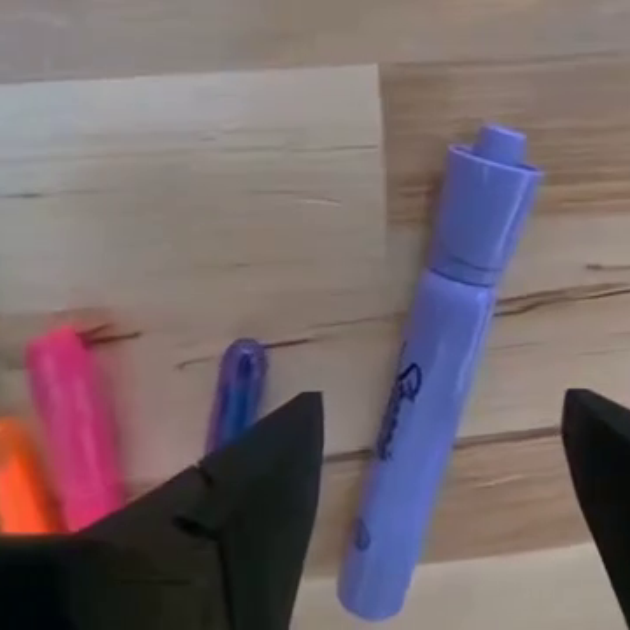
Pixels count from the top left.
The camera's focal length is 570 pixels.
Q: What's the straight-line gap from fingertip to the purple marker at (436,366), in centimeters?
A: 1.8
